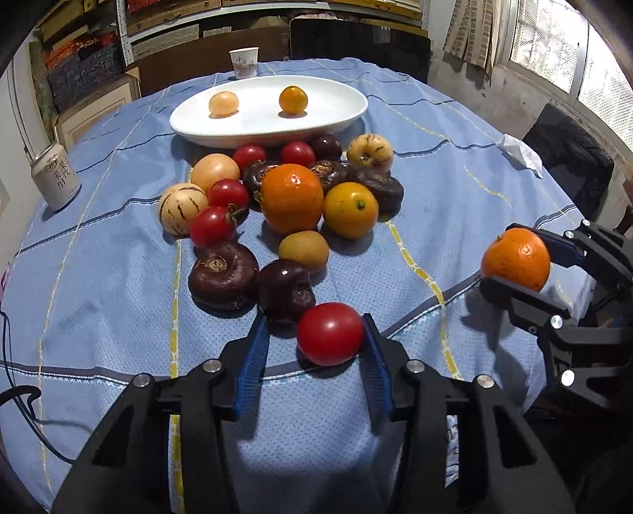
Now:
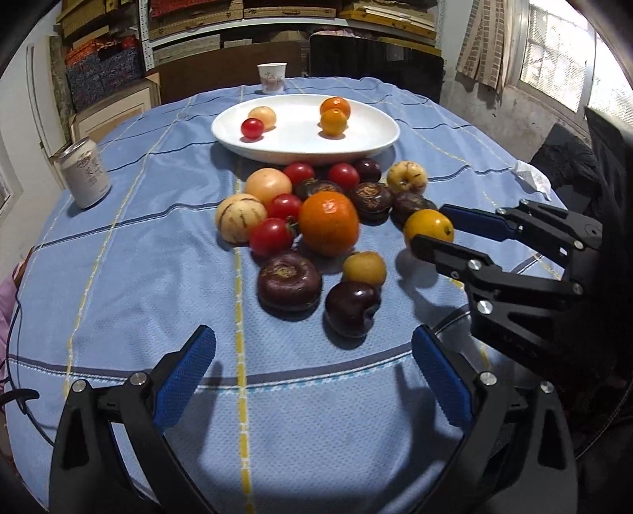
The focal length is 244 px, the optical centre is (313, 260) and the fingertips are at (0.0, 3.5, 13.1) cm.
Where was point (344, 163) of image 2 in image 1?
[298, 142]
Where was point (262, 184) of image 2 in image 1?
[206, 171]
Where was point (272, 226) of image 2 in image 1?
[211, 216]
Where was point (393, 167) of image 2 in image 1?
[353, 141]
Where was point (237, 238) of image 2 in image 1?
[178, 230]
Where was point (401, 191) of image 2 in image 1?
[361, 168]
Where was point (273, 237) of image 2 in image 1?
[211, 227]
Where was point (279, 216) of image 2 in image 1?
[220, 204]
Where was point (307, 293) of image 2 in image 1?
[235, 287]
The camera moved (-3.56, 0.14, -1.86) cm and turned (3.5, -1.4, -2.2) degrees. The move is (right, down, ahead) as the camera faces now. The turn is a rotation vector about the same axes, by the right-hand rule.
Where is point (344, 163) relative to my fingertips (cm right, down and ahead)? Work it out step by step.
Match in image 1: (298, 142)
Lens distortion: too large to triangulate
Depth ≈ 22.4 cm
Right of the camera ≈ 3.1 cm
Down from the camera ≈ -9.5 cm
Offset = (right, down, depth) - fingertips = (3.1, -9.5, 22.4) - (0.0, 3.5, 13.1) = (3.1, -13.0, 9.3) cm
Would closing now pinch that exact spot? no
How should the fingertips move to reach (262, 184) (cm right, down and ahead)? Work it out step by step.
Match in image 1: (206, 171)
Lens distortion: too large to triangulate
Depth ≈ 19.8 cm
Right of the camera ≈ -4.3 cm
Down from the camera ≈ -6.6 cm
Offset = (right, down, depth) - fingertips = (-4.3, -6.6, 19.8) - (0.0, 3.5, 13.1) = (-4.3, -10.1, 6.7) cm
Would closing now pinch that exact spot? no
